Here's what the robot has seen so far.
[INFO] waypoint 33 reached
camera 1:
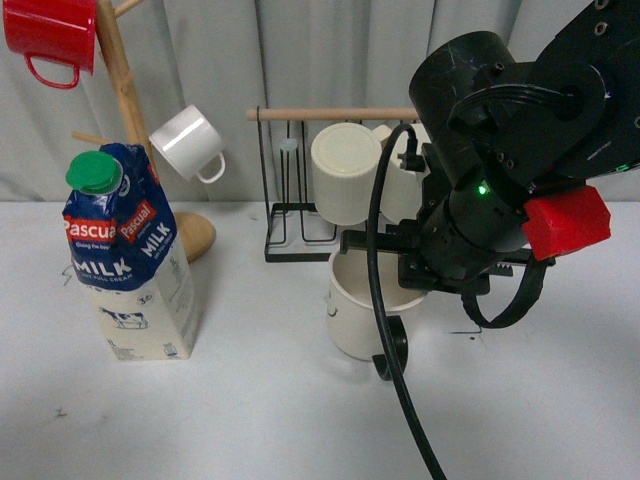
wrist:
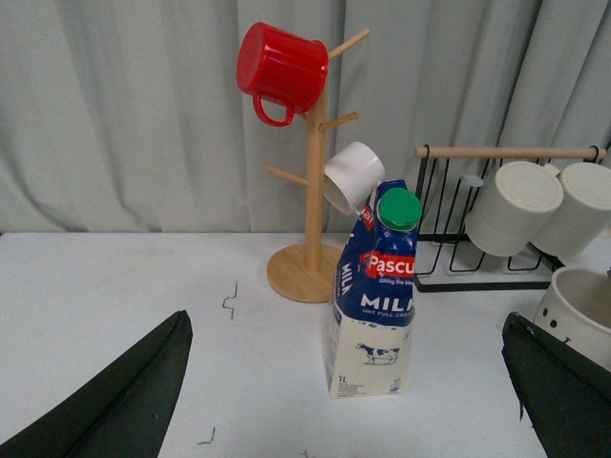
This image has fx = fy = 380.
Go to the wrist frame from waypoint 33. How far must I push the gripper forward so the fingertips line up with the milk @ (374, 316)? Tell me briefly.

Estimated 5.8 inches.

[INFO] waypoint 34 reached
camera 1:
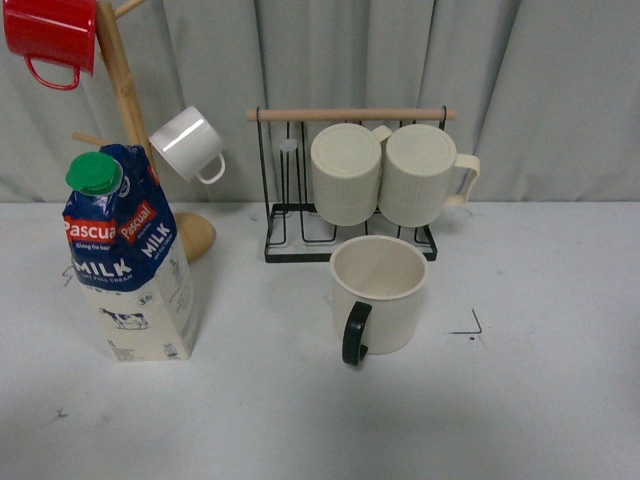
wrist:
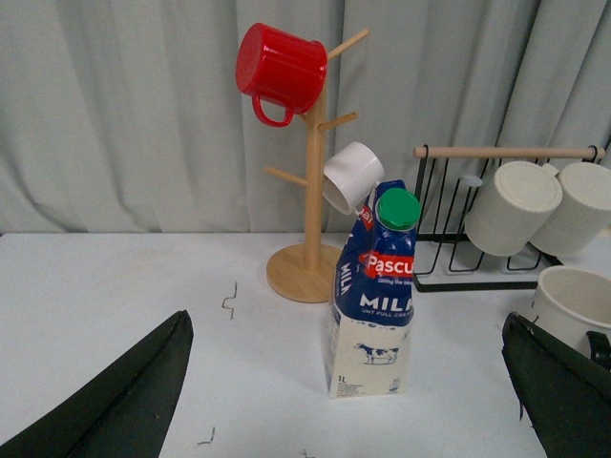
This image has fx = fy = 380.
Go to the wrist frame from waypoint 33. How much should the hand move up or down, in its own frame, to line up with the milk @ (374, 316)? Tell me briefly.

Should be 5.3 inches down.

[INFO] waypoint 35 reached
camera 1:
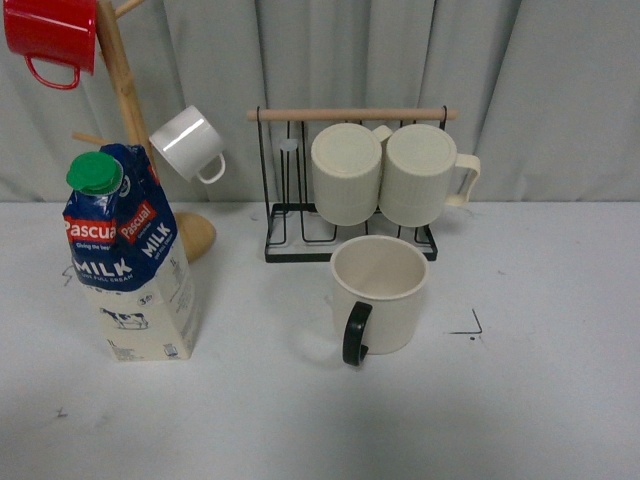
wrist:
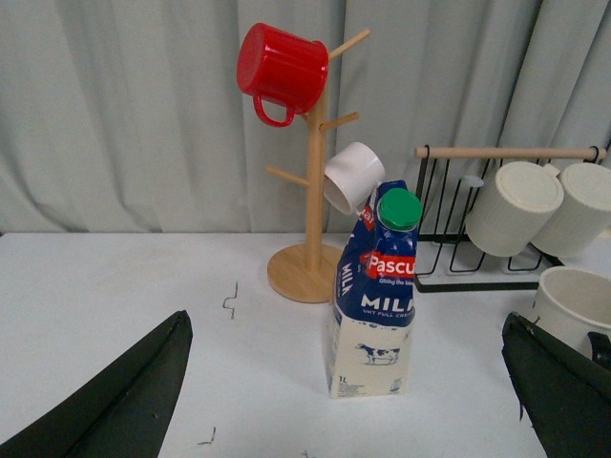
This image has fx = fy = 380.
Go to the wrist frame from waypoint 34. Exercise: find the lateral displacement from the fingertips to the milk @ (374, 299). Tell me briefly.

I'd say 1.7 inches right.

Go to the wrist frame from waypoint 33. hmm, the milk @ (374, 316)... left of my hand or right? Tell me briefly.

Right, as far as I can tell.

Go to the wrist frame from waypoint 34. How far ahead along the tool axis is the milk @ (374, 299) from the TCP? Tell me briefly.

5.8 inches more.

